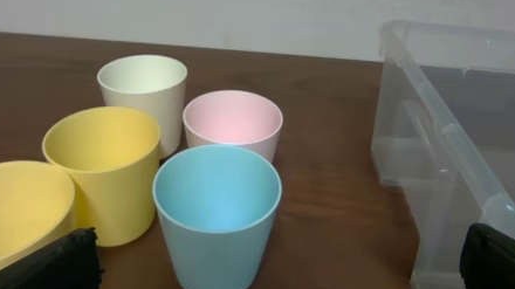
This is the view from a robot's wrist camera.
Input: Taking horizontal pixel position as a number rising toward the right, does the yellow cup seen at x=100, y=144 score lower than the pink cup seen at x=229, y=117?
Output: Yes.
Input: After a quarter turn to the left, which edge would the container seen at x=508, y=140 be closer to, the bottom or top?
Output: Top.
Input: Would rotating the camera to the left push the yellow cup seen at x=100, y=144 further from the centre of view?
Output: No.
